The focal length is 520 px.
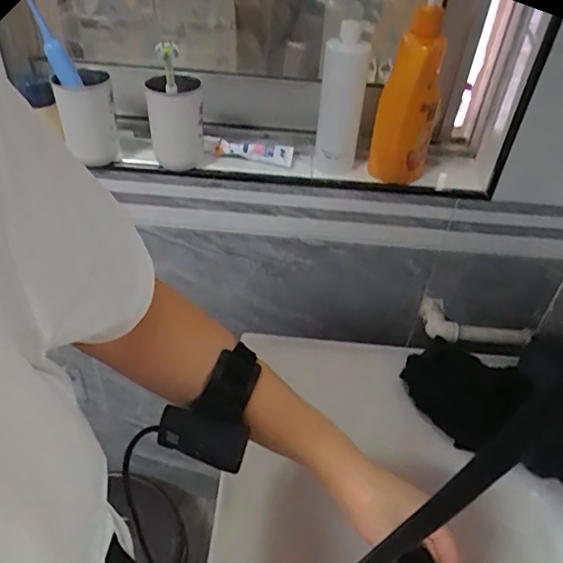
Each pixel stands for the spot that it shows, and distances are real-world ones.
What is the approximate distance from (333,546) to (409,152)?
548 millimetres

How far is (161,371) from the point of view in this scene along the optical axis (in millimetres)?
427

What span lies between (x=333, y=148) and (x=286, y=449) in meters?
0.49

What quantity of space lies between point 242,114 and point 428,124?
11.77 inches

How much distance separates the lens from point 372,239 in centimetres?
87.8

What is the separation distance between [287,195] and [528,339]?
18.34 inches

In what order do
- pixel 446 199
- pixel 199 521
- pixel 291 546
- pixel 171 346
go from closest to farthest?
pixel 171 346
pixel 291 546
pixel 446 199
pixel 199 521

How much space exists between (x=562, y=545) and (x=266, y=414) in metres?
0.41

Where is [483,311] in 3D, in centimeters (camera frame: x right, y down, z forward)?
(37.3, 5.5, 96.6)

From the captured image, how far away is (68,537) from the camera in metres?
0.29

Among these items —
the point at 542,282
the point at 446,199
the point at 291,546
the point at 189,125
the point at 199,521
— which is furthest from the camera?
the point at 199,521

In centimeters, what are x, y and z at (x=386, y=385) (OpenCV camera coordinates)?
(14.5, 14.4, 72.8)

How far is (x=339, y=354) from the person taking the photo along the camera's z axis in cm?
74.9

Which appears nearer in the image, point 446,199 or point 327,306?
point 446,199

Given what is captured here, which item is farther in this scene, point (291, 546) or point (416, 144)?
point (416, 144)

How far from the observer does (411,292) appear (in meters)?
0.97

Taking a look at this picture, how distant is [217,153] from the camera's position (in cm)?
78.6

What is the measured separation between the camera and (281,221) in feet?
2.71

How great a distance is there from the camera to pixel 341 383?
0.74 m

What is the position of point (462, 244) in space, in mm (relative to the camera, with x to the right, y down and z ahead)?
(313, -63, 907)

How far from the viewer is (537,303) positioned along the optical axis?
3.048 feet

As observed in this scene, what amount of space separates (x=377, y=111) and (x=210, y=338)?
1.644 feet

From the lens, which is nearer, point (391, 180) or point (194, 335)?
point (194, 335)
